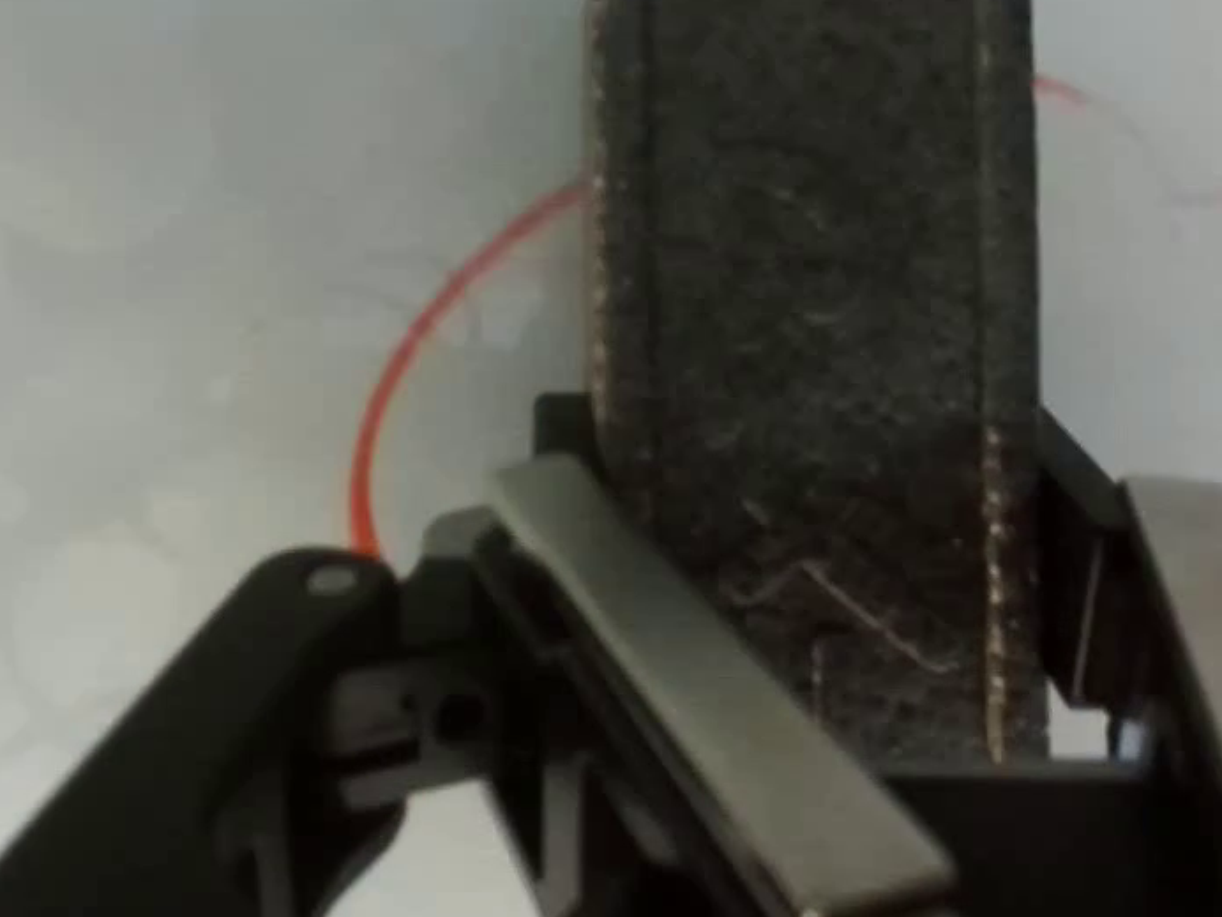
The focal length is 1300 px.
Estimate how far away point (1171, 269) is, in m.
0.20
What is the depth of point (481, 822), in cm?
18.2
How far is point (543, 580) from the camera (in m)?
0.12
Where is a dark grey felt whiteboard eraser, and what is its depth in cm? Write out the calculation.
Location: (811, 110)
Endpoints: (590, 349), (1037, 341)
Size in the image = √((1037 − 590)² + (349 − 341)²) = 447 px
Real size ≈ 4.8 cm
Distance = focal length × real size / size in the image = 1300 × 4.8 / 447 = 14.0 cm
